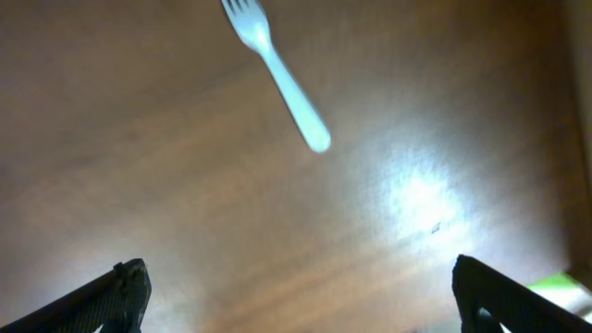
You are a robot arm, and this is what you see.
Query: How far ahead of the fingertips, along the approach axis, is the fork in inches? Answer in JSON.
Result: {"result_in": 7.5}
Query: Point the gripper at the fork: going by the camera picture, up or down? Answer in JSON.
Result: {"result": "up"}
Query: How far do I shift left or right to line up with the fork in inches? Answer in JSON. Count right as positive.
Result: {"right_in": -1.5}
